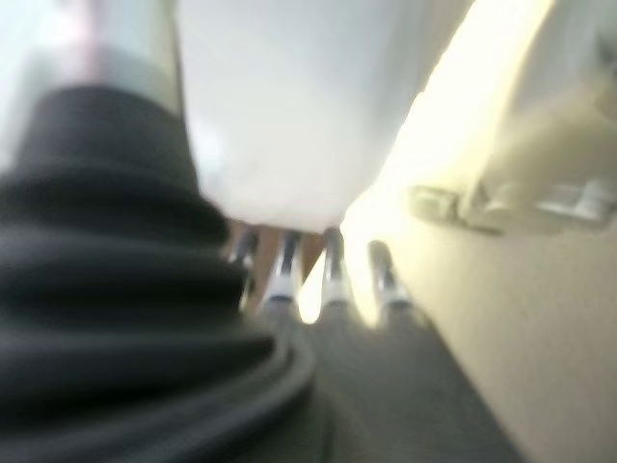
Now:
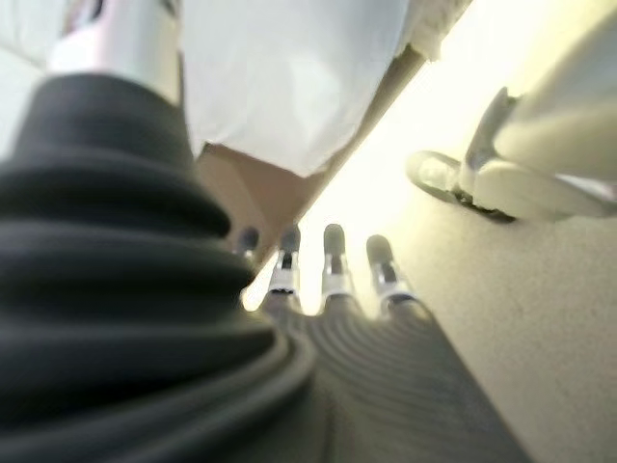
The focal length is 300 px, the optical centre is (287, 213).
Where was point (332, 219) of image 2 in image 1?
hidden
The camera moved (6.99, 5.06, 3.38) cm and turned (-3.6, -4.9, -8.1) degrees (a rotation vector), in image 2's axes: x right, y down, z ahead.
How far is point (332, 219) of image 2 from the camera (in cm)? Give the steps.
In image 1: hidden, so can't triangulate
Estimated depth ≈ 56.3 cm
